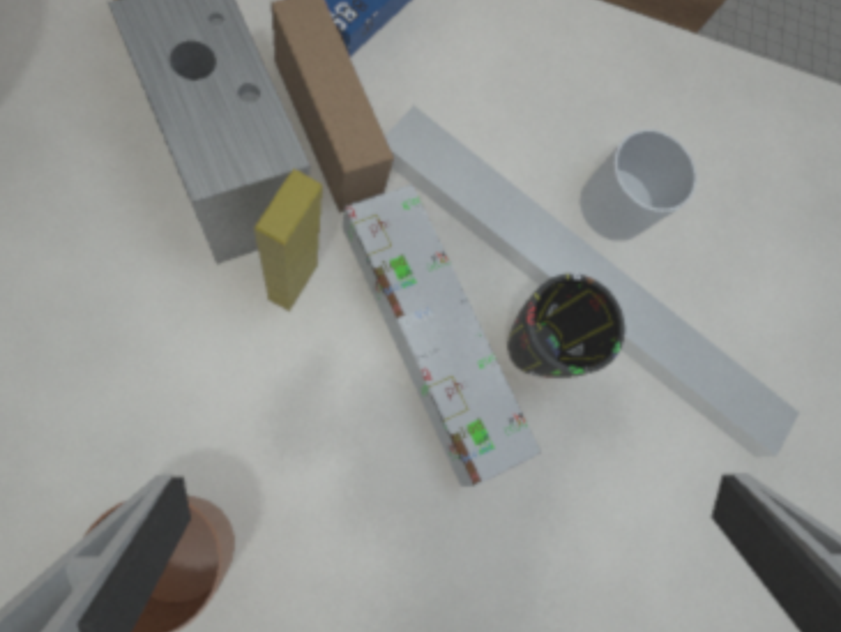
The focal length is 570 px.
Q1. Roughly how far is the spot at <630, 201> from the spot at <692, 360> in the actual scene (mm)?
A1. 91 millimetres

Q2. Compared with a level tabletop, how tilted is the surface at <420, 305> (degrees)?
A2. 0 degrees

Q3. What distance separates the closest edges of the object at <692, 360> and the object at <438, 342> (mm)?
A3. 13 millimetres

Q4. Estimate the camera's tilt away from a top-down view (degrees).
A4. 20 degrees

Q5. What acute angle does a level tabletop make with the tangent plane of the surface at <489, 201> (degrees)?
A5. 0 degrees

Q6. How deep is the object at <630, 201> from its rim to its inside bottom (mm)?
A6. 36 millimetres

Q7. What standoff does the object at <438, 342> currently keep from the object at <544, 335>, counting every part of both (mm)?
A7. 11 millimetres

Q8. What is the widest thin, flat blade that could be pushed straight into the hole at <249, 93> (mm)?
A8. 9 millimetres

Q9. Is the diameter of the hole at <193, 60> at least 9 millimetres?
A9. yes

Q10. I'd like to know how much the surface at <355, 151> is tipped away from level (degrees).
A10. 0 degrees

